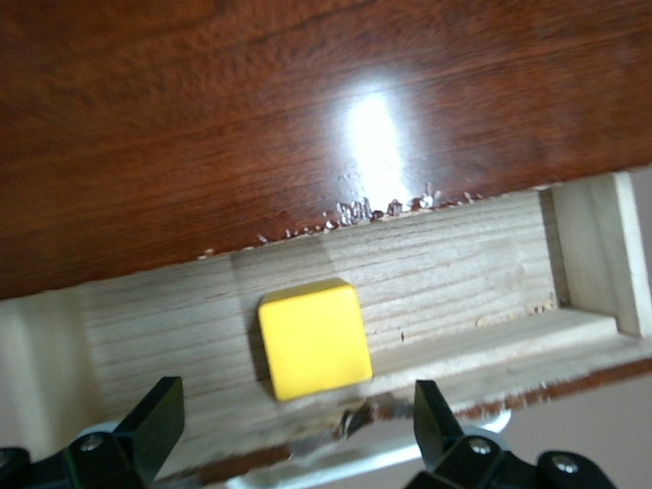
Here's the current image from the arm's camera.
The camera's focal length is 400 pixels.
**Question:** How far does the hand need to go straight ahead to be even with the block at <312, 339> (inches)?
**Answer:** 1.2 inches

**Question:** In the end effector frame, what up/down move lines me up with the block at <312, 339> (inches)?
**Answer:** up 0.4 inches

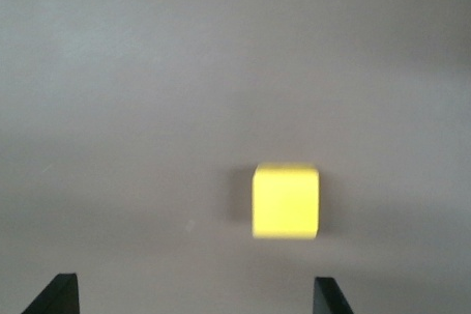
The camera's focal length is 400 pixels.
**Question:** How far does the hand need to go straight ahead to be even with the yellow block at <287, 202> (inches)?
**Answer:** 5.5 inches

